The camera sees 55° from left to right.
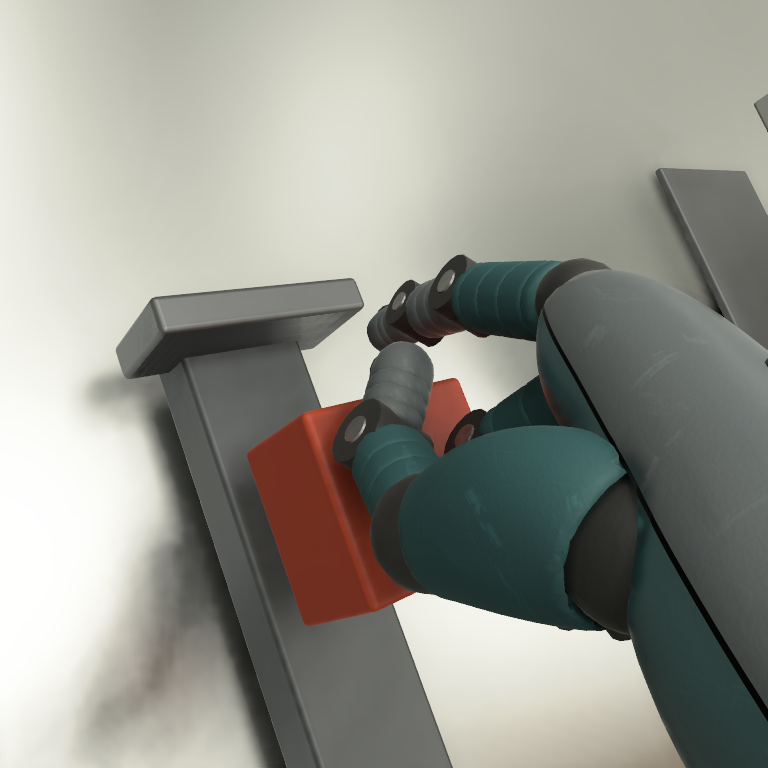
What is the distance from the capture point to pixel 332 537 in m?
0.18

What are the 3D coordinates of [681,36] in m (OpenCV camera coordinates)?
(0.272, -0.318, 0.673)

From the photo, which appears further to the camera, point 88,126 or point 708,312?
point 88,126

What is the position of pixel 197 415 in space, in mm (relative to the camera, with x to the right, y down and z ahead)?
(-59, 10, 232)

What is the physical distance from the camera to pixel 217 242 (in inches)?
11.75

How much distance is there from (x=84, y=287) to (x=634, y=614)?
8.94 inches

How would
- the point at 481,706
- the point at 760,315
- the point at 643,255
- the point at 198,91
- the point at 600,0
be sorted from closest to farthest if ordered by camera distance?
1. the point at 481,706
2. the point at 198,91
3. the point at 643,255
4. the point at 760,315
5. the point at 600,0

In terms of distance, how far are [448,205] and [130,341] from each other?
0.22 metres

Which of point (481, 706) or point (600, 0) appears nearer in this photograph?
point (481, 706)

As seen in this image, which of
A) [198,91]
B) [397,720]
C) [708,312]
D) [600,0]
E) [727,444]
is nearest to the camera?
[727,444]

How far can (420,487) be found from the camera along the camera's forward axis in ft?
0.40

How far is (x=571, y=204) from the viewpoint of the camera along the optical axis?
462mm

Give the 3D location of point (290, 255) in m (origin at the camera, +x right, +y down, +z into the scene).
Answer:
(-0.040, -0.055, 0.318)

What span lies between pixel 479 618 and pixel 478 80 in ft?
1.05

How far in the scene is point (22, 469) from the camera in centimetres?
22.6

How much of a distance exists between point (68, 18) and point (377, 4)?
18.9 cm

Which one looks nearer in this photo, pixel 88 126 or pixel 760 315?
pixel 88 126

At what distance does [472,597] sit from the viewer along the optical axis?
0.11 metres

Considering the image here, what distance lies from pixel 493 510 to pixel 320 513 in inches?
3.24

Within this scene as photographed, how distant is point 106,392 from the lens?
0.820ft

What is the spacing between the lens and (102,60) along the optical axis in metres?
0.30

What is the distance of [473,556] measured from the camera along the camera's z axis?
107 millimetres

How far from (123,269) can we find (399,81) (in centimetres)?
21.3
